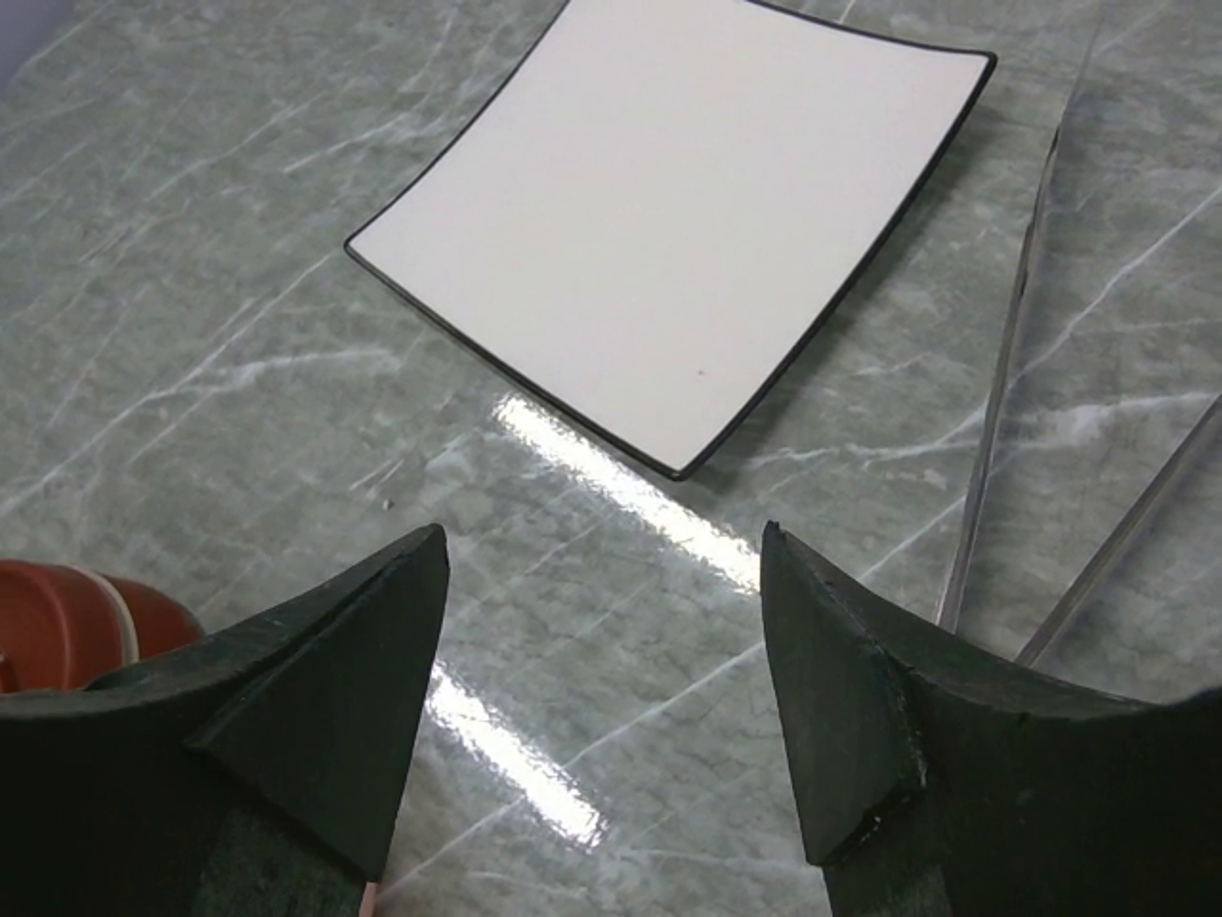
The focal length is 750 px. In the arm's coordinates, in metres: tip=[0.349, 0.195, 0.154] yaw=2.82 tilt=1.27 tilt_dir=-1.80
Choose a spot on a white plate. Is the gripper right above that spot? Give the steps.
White plate: at (642, 228)
Where the gripper would land: (725, 642)
Gap right in the image ≈ -0.026 m
Gap up in the image ≈ 0.178 m
Image right, in the arm's axes = (cos(yaw), sin(yaw)) = (cos(2.82), sin(2.82)) = (-0.949, 0.316)
Image up, in the arm's axes = (-sin(yaw), cos(yaw)) = (-0.316, -0.949)
Move = gap right × image right + gap up × image up = -0.026 × (-0.949, 0.316) + 0.178 × (-0.316, -0.949) = (-0.032, -0.177) m
New position = tip + move = (0.349, 0.195) + (-0.032, -0.177) = (0.317, 0.018) m
Distance to move = √((-0.032)² + (-0.177)²) = 0.180 m
Lined up (within 0.02 m)? 0.180 ≥ 0.02, so no
